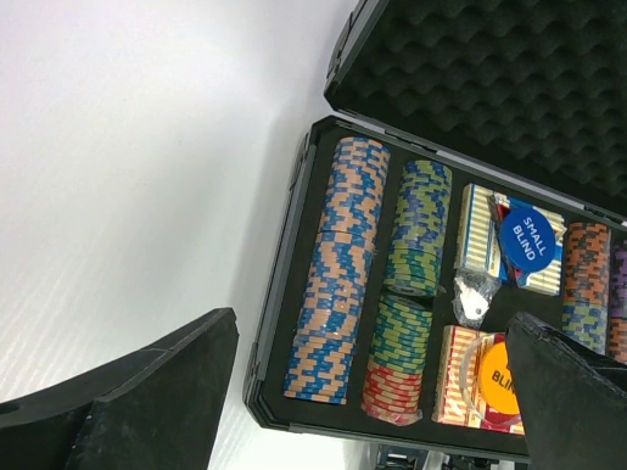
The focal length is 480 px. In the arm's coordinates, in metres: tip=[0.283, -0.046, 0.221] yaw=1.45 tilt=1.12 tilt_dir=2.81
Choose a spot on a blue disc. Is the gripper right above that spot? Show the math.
Blue disc: at (527, 241)
Going straight down, the gripper lands at: (268, 343)
Offset right in the picture ≈ 0.179 m
Offset up in the picture ≈ 0.075 m
Picture right, in the arm's axes = (cos(yaw), sin(yaw)) = (cos(1.45), sin(1.45)) = (0.121, 0.993)
Picture up, in the arm's axes = (-sin(yaw), cos(yaw)) = (-0.993, 0.121)
Move = offset right · picture right + offset up · picture up = 0.179 · (0.121, 0.993) + 0.075 · (-0.993, 0.121) = (-0.053, 0.187) m
Goal = tip + move = (0.283, -0.046) + (-0.053, 0.187) = (0.230, 0.141) m
Length of the move = √((-0.053)² + 0.187²) = 0.194 m
Lined up (within 0.02 m)? 0.194 ≥ 0.02, so no
